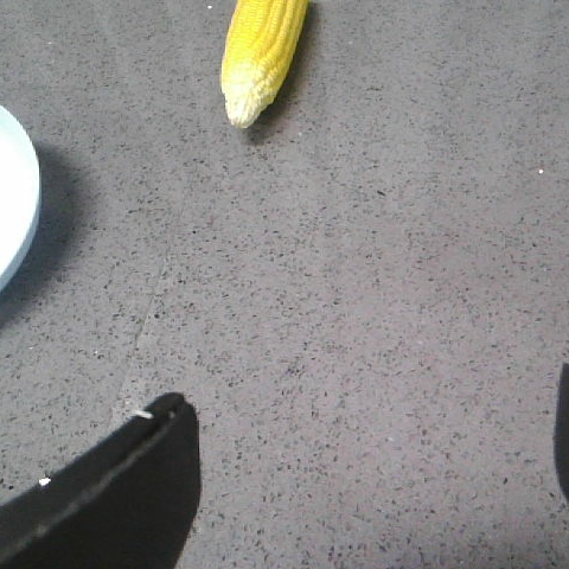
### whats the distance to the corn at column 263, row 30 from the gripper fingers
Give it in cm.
37

